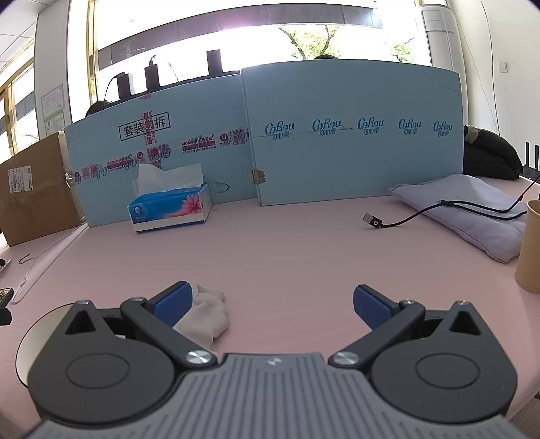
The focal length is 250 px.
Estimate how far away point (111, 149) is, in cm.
50.3
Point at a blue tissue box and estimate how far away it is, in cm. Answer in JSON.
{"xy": [179, 206], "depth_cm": 46.3}
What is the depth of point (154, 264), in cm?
36.1
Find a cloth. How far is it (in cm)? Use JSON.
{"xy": [203, 324], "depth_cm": 21.4}
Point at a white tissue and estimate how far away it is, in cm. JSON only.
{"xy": [152, 179], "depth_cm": 50.0}
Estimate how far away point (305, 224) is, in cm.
42.6
